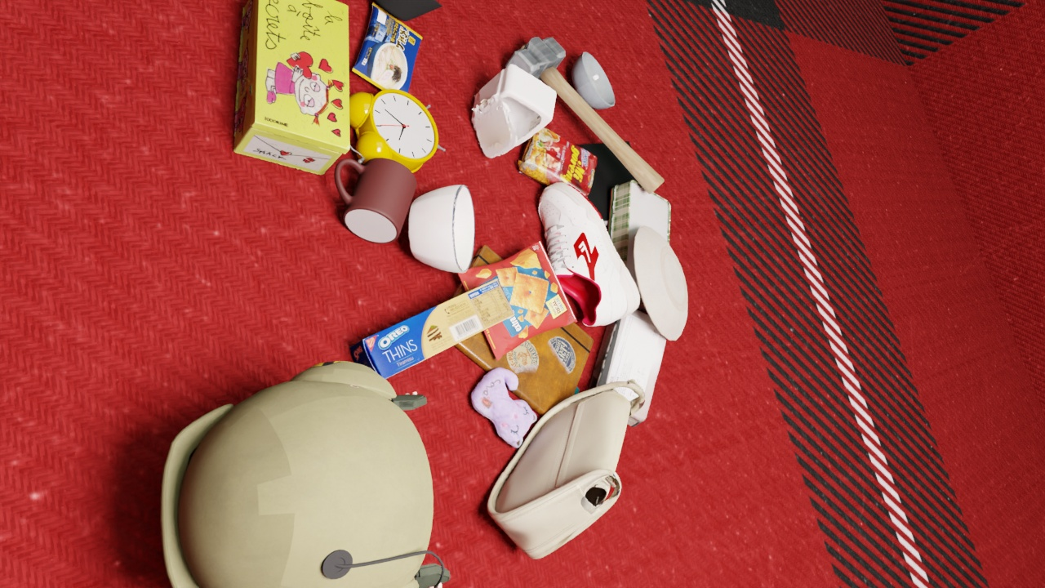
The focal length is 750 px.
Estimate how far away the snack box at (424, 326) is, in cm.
93.7
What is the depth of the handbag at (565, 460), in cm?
96.8
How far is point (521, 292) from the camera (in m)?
1.03
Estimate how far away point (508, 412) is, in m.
0.98
